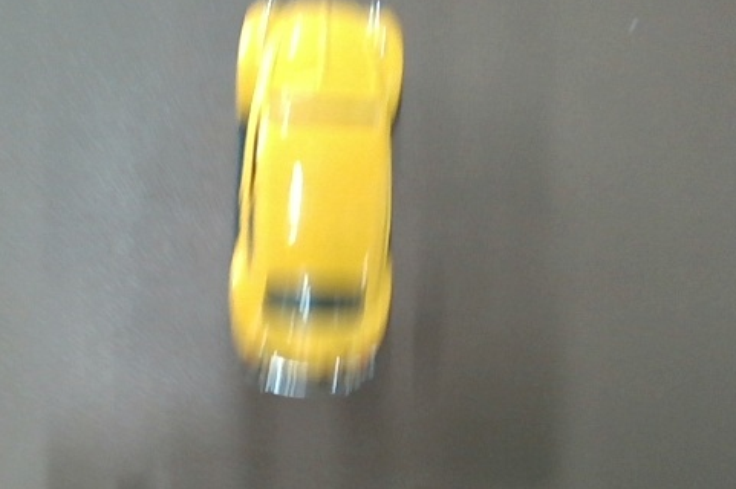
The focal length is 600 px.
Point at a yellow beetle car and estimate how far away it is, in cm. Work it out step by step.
Position in the image: (320, 60)
Edge pixels: (238, 193), (390, 201)
Size in the image = √((390 − 238)² + (201 − 193)²) = 152 px
Physical size ≈ 3.9 cm
Depth = focal length × physical size ÷ size in the image = 600 × 3.9 ÷ 152 = 15.4 cm
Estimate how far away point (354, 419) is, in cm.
18.6
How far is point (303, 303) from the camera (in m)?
0.142
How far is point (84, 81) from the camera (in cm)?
18.2
